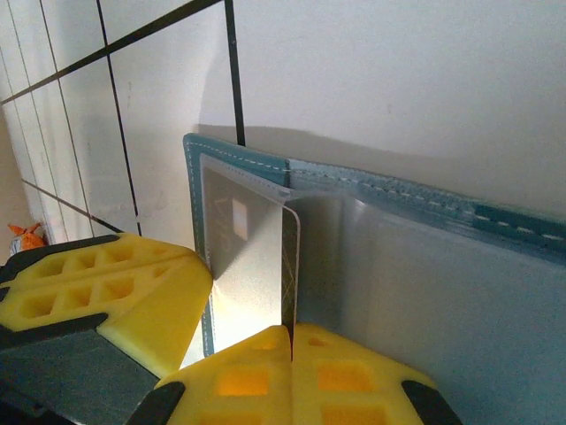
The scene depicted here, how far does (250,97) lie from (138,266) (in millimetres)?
70

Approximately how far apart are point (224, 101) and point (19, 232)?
0.51 meters

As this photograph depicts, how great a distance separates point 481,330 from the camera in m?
0.07

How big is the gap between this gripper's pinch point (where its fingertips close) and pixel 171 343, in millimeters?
46

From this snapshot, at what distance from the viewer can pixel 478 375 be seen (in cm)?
6.8

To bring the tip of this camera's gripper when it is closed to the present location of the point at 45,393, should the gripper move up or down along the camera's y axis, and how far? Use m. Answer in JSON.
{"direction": "down", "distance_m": 0.018}

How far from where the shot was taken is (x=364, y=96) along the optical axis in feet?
0.24

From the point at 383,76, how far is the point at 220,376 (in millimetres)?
68

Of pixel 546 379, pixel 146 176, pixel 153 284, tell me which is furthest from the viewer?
pixel 146 176

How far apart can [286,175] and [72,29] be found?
0.600 ft

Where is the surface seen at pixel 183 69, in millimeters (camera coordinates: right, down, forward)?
(-35, -52, 123)

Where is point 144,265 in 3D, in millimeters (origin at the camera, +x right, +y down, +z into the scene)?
(-49, 17, 122)

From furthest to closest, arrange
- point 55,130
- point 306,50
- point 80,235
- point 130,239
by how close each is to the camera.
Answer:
point 80,235
point 55,130
point 130,239
point 306,50

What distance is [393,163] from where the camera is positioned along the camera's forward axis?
0.240 ft

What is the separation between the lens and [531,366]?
0.06m

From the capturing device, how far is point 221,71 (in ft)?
0.35

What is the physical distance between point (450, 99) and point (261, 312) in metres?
0.08

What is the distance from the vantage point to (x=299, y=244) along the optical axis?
0.306 feet

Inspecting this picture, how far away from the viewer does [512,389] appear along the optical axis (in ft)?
0.21

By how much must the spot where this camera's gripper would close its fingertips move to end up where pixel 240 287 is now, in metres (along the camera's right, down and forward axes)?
(-0.017, -0.010, 0.029)

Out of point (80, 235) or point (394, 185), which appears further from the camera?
point (80, 235)

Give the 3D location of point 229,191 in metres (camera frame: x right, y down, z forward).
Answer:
(-0.017, -0.008, 0.114)

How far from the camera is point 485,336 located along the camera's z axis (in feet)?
0.21

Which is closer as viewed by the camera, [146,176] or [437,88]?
[437,88]

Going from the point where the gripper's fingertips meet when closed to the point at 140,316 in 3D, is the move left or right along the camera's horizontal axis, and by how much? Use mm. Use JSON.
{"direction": "left", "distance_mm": 46}

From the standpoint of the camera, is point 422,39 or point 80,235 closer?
point 422,39

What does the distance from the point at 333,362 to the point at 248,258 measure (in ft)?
0.17
